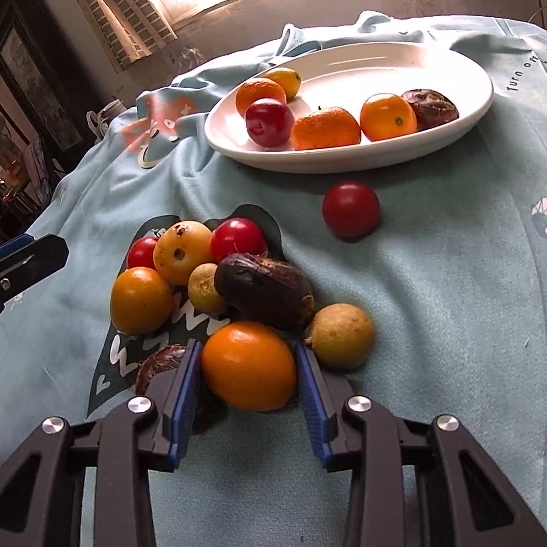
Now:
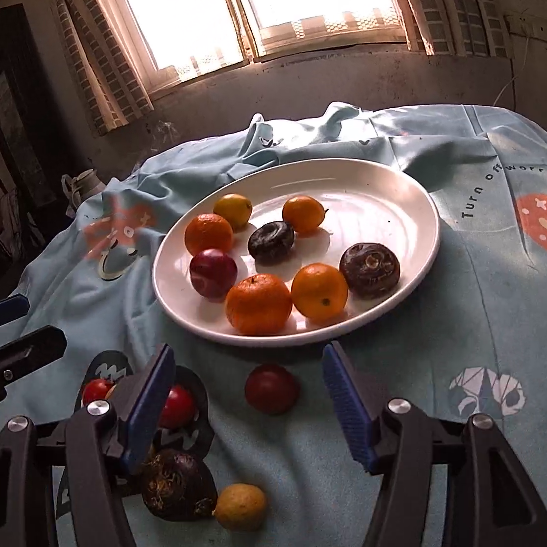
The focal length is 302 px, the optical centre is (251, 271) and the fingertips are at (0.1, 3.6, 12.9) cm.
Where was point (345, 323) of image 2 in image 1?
[423, 132]
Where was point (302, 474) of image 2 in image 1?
[405, 288]
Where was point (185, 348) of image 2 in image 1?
[248, 192]
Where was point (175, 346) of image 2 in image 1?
[236, 193]
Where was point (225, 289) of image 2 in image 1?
[286, 132]
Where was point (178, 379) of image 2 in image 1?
[243, 215]
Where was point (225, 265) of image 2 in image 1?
[283, 112]
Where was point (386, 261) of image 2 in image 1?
[446, 101]
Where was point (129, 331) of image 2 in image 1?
[181, 187]
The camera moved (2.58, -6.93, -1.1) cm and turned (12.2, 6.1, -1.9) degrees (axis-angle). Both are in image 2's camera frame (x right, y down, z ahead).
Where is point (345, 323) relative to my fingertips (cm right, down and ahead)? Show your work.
Same point in image 1: (423, 132)
Lens distortion: too large to triangulate
Estimated depth ≈ 15.8 cm
Right of the camera ≈ 5.2 cm
Down from the camera ≈ 2.9 cm
Offset = (right, down, depth) - fingertips = (5.2, 2.9, 15.8) - (0.1, 3.6, 12.9) = (5.1, -0.7, 2.9) cm
Between the fingers? no
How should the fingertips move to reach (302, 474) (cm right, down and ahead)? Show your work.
Same point in image 1: (405, 288)
Lens distortion: too large to triangulate
Estimated depth ≈ 12.8 cm
Right of the camera ≈ 2.6 cm
Down from the camera ≈ 10.4 cm
Offset = (right, down, depth) - fingertips = (2.6, 10.4, 12.8) - (0.1, 3.6, 12.9) = (2.5, 6.8, -0.1) cm
Between the fingers? no
